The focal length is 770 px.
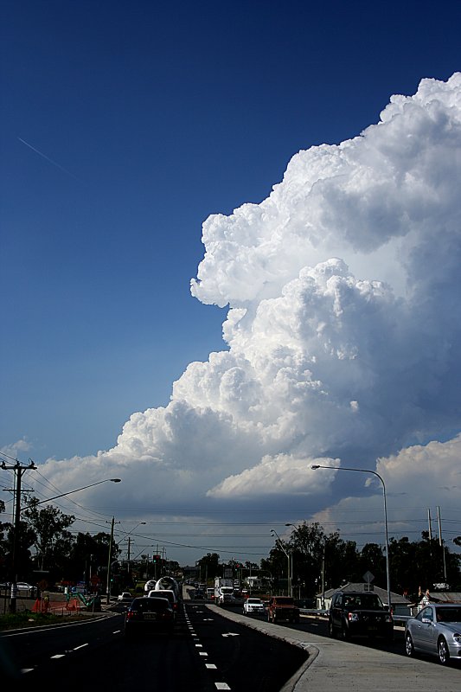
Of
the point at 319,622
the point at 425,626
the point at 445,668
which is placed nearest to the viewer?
the point at 445,668

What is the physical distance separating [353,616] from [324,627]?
16.6 m

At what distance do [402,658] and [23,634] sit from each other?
16357 millimetres

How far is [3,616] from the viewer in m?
39.7

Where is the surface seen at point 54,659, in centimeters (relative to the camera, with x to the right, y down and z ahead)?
(-427, 763, 1875)

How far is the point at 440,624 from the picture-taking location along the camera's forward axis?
763 inches

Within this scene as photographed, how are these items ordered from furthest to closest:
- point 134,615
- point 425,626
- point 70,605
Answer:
point 70,605 → point 134,615 → point 425,626

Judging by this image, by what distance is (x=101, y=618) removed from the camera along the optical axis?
54.1 m

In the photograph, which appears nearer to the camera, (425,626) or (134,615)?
(425,626)

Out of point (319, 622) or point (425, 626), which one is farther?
point (319, 622)

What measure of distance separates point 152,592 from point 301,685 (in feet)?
124

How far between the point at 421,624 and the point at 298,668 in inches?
176

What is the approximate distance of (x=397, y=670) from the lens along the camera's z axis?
1617cm

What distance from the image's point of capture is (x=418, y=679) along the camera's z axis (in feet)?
48.1

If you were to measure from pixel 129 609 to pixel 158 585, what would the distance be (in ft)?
119

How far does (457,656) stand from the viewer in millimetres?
18188

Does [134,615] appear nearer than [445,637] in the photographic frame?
No

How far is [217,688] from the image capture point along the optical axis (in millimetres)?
13625

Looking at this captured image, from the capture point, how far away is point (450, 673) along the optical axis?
52.3ft

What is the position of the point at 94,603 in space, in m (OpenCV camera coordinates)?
(-11.66, 22.10, 66.19)

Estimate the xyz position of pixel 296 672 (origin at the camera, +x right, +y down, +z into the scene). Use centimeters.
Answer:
(141, 701, 1655)

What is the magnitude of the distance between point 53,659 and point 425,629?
31.3ft

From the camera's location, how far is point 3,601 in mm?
79812
